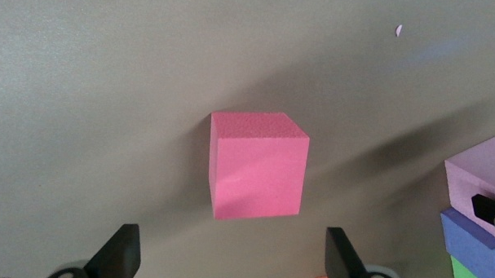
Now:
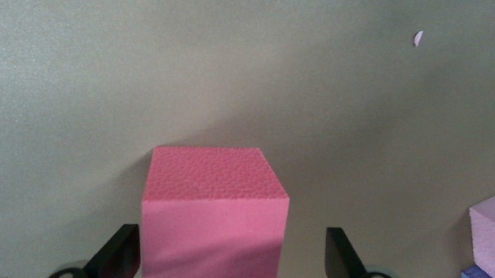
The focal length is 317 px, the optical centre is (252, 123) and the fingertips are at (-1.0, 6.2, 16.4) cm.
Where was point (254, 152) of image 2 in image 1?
[281, 115]
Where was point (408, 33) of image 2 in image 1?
[391, 27]
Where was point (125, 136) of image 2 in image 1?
[186, 106]
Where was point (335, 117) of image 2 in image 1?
[339, 90]
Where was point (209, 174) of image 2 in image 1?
[255, 126]
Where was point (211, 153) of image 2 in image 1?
[252, 115]
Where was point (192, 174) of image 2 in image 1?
[243, 126]
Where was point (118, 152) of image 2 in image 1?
[181, 118]
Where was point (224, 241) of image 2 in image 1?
[267, 166]
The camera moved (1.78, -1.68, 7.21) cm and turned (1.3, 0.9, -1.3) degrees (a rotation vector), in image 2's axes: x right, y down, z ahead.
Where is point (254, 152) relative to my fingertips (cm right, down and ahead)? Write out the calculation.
In image 1: (281, 115)
Lens distortion: small
Corrected for the turn = (281, 115) rotated by (-1.3, -0.9, 1.3) degrees = (276, 123)
Parallax in y = 123 − 152 = -29 px
Pixels from centre = 123 − 123 = 0 px
Depth = (focal length × move down − pixels from centre × move ahead) / parallax = (317 × (-1.68) − 0 × 7.21) / (-29) = (-532.56 − 0) / (-29) = -532.56 / (-29) = 18.4 cm
Right of the camera = (x − centre x) × depth / focal length = (254 − 252) × 18.4 / 317 = 0.1 cm
Down from the camera = (y − centre y) × depth / focal length = (152 − 123) × 18.4 / 317 = 1.7 cm
Offset = (right, down, depth) − fingertips = (0.1, 1.7, 18.4) − (-1.0, 6.2, 16.4) = (1.1, -4.5, 2.0) cm
Between the fingers? no
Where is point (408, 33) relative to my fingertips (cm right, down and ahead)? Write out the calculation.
In image 1: (391, 27)
Lens distortion: small
Corrected for the turn = (391, 27) rotated by (-1.3, -0.9, 1.3) degrees = (386, 38)
Parallax in x = 386 − 408 = -22 px
Pixels from centre = 386 − 252 = 134 px
Depth = (focal length × move right − pixels from centre × move ahead) / parallax = (317 × 1.78 − 134 × 7.21) / (-22) = (564.26 − 966.14) / (-22) = -401.88 / (-22) = 18.3 cm
Right of the camera = (x − centre x) × depth / focal length = (408 − 252) × 18.3 / 317 = 9.0 cm
Down from the camera = (y − centre y) × depth / focal length = (33 − 123) × 18.3 / 317 = -5.2 cm
Offset = (right, down, depth) − fingertips = (9.0, -5.2, 18.3) − (-1.0, 6.2, 16.4) = (10.0, -11.4, 1.9) cm
Between the fingers? no
